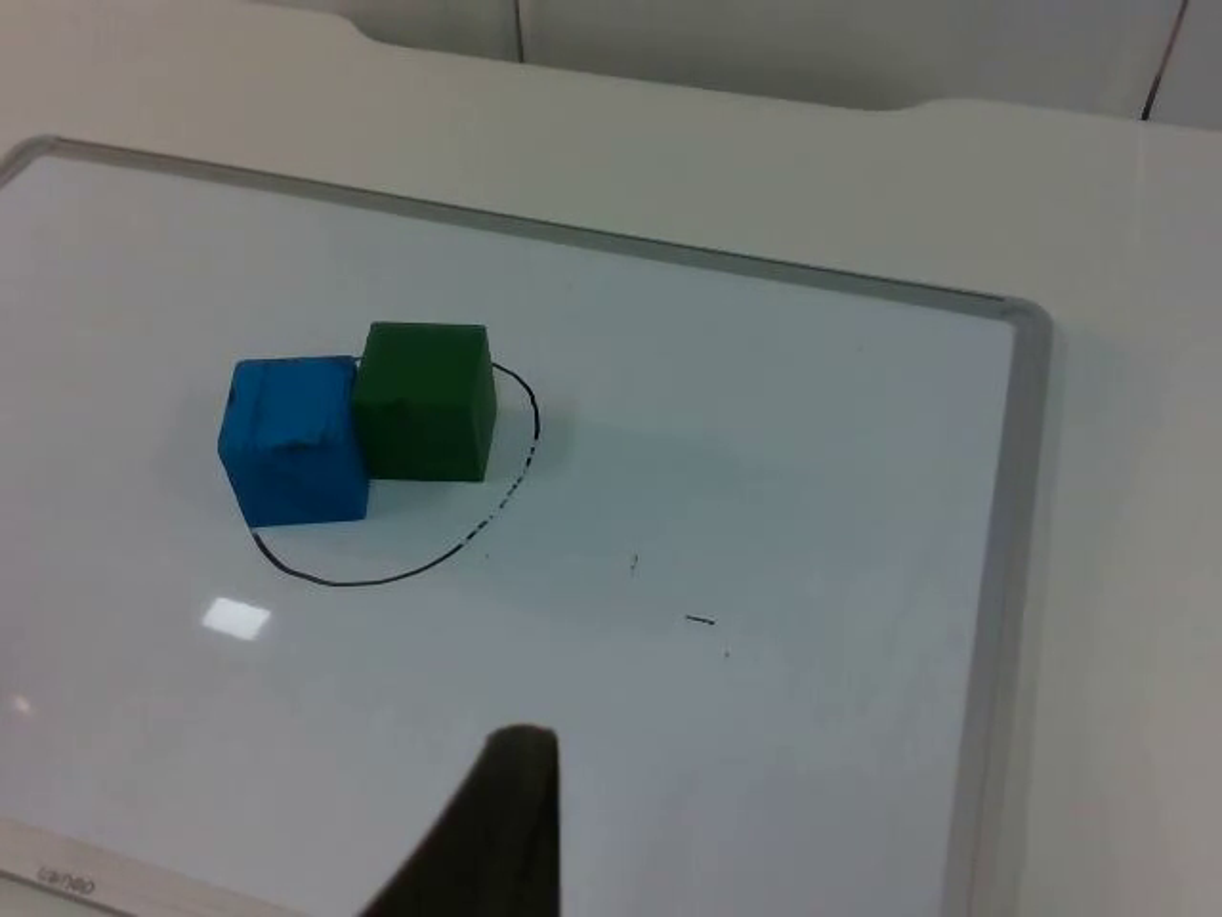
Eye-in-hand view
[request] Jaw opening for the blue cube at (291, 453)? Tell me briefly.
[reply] 0.051 m
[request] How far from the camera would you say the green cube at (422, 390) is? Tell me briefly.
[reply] Roughly 0.467 m.
